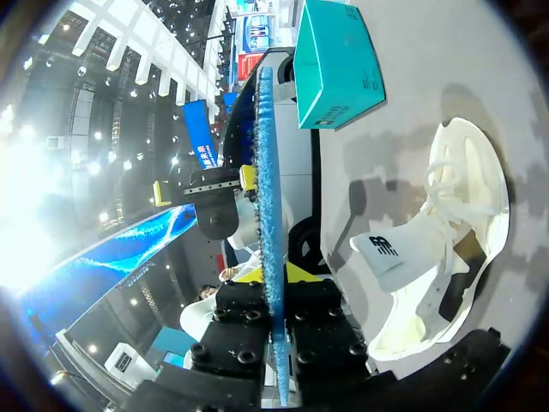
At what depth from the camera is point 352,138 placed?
0.50 meters

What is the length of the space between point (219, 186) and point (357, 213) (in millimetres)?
408

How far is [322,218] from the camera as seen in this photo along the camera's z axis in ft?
3.08

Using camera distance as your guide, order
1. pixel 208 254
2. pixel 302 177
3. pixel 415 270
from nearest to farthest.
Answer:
pixel 415 270 → pixel 302 177 → pixel 208 254

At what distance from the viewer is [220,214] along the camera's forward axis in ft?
0.84

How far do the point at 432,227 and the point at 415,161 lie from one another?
0.18 metres

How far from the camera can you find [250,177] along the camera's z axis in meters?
0.17

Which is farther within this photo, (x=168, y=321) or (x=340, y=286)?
(x=168, y=321)

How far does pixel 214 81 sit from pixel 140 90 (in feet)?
11.23

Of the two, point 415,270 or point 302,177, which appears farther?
point 302,177

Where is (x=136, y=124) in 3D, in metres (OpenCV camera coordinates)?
(-4.449, -2.293, 4.082)

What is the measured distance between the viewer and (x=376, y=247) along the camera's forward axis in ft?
0.36

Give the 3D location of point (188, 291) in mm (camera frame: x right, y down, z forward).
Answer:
(-3851, 3995, 6340)

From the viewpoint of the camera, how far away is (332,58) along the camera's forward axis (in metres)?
0.26

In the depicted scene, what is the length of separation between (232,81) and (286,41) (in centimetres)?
281.7

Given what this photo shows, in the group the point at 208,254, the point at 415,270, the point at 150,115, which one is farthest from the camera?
the point at 208,254

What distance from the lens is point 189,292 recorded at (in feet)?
20.91

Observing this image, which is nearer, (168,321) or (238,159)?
(238,159)

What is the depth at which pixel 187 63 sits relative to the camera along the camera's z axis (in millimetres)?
5420

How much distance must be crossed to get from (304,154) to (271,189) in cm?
263.4

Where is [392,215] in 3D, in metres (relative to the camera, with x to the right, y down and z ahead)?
(0.232, 0.035, 0.318)

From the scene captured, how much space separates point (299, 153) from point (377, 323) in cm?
246.8

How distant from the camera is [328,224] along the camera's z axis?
831mm
